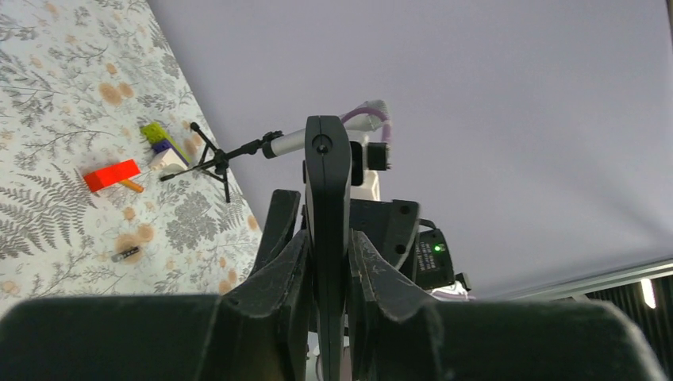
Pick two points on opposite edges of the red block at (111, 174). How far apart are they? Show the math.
Actual size ≈ 7.4 cm
Endpoints: (87, 184), (136, 165)
Size in the image = √((136 - 87)² + (184 - 165)²) = 53 px
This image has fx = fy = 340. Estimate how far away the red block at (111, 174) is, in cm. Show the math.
Distance = focal length × actual size / size in the image = 340 × 7.4 / 53 = 47.5 cm
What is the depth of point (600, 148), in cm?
72.5
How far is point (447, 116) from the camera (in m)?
0.75
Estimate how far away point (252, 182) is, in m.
0.87
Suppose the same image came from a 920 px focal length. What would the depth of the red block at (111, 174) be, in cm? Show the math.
Distance = focal length × actual size / size in the image = 920 × 7.4 / 53 = 128.5 cm
